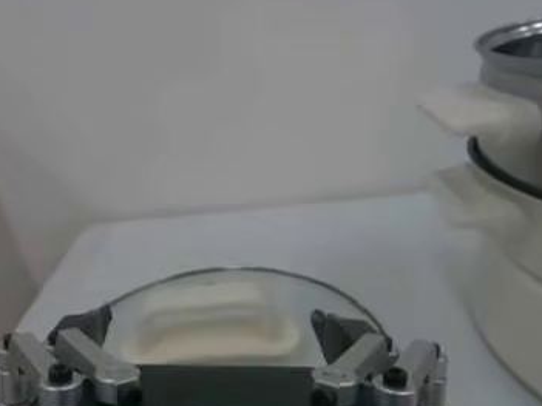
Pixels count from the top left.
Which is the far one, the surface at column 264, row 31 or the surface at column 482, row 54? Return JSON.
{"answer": "surface at column 264, row 31"}
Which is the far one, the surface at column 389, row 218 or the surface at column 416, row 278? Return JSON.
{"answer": "surface at column 389, row 218"}
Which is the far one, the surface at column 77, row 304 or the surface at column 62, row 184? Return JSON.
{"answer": "surface at column 62, row 184"}
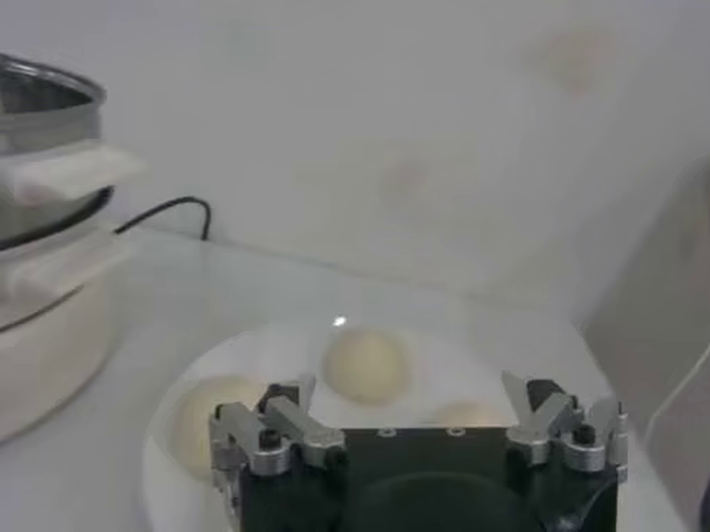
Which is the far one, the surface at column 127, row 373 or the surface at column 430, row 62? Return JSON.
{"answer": "surface at column 430, row 62"}
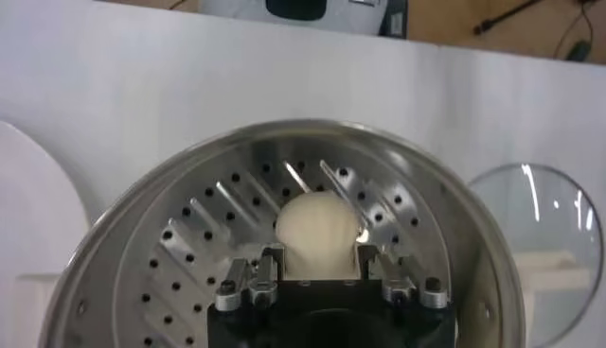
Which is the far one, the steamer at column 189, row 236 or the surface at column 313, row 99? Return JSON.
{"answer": "surface at column 313, row 99"}
